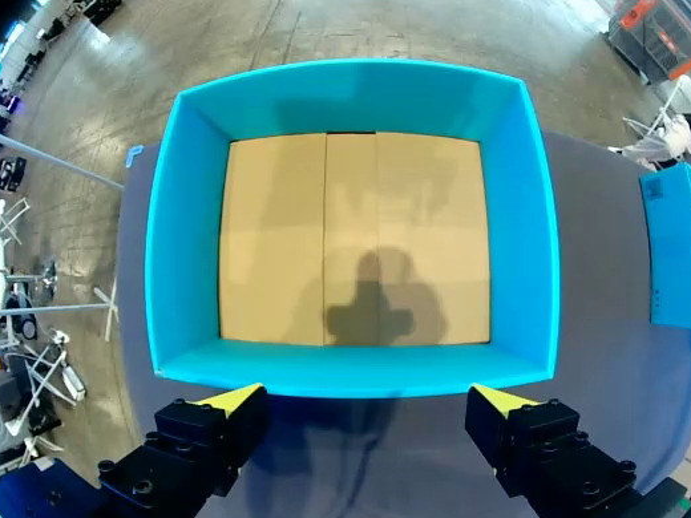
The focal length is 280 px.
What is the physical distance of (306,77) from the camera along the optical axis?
9.68 inches

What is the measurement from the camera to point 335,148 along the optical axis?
35.4cm

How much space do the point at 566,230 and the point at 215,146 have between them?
0.515 m

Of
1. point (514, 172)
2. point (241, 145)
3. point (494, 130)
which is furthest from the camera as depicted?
point (241, 145)

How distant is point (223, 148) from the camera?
35.1 centimetres

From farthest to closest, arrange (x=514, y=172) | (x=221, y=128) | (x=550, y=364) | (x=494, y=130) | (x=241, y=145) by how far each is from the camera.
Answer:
(x=241, y=145), (x=221, y=128), (x=494, y=130), (x=514, y=172), (x=550, y=364)

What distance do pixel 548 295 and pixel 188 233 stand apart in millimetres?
370

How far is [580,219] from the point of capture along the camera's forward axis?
12.76 inches

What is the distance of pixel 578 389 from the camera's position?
29.9 centimetres

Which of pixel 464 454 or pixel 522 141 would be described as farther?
pixel 464 454

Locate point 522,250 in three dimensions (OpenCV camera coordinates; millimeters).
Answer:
(178, -12, 243)

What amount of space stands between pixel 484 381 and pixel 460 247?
18.5 centimetres

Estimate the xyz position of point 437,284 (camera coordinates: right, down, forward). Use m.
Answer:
(0.113, 0.031, 0.330)

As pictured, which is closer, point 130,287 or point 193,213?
point 193,213

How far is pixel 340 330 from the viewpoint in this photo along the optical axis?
0.335 meters

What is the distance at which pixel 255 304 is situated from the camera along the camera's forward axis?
1.132 feet

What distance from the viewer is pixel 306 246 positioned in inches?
13.63

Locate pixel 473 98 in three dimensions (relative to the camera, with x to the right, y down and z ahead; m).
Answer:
(0.135, -0.180, 0.250)

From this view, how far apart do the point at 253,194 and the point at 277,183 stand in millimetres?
35

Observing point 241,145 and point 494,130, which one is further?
point 241,145

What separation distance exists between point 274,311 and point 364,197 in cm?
18.2

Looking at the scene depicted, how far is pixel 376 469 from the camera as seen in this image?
317mm

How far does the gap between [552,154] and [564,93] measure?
1556mm
